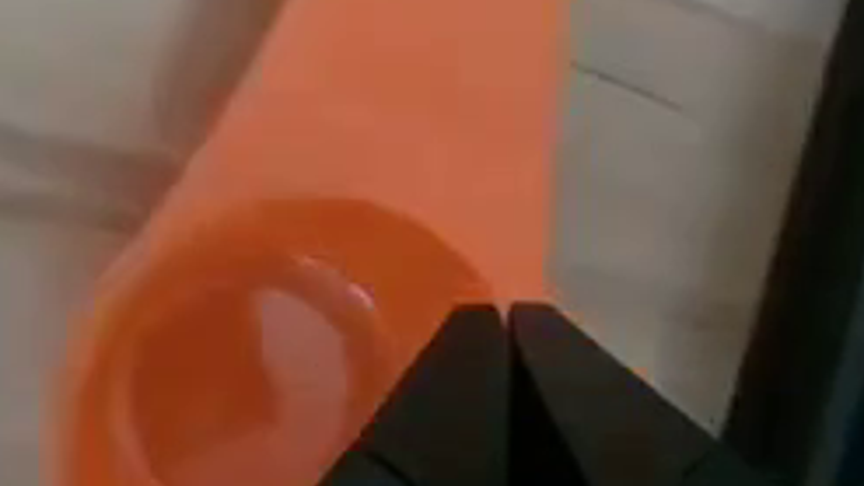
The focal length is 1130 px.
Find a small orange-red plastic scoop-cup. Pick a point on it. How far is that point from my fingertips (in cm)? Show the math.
Where the fingertips would meet: at (500, 356), depth: about 10.9 cm
Small orange-red plastic scoop-cup: at (348, 222), depth: about 13.8 cm
Forward = object depth - fingertip depth = 13.8 - 10.9 = 2.9 cm
Right of the fingertips: about -1.6 cm
Down from the fingertips: about -1.1 cm
Distance = sqrt(forward^2 + right^2 + down^2) = sqrt(2.9^2 + (-1.6)^2 + (-1.1)^2) = 3.5 cm
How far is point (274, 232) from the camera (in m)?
0.135
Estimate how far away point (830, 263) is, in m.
0.191
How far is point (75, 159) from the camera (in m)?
0.145
